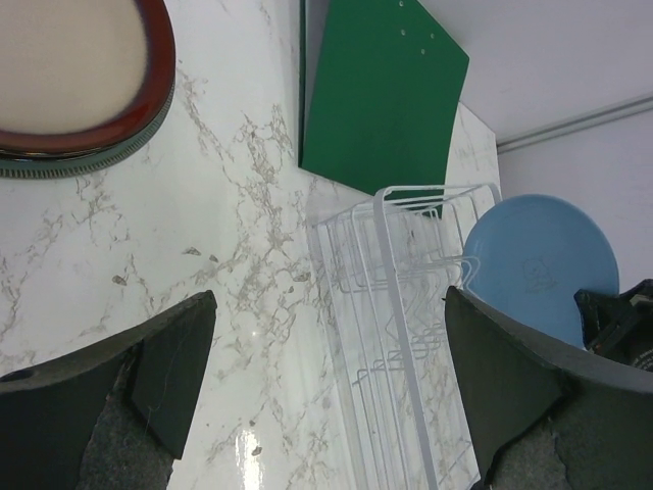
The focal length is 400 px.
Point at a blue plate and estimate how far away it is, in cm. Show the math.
Pixel: (541, 249)
Opposite edges: (478, 223), (590, 290)
Size in pixels = √((590 - 478)² + (290 - 223)²) = 131 px
Real size ≈ 15.4 cm
Distance = focal length · real size / size in pixels = 400 · 15.4 / 131 = 47.0 cm
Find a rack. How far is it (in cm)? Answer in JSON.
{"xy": [391, 257], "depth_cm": 35.2}
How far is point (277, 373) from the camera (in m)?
0.378
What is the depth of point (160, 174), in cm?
32.2
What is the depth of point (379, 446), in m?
0.474
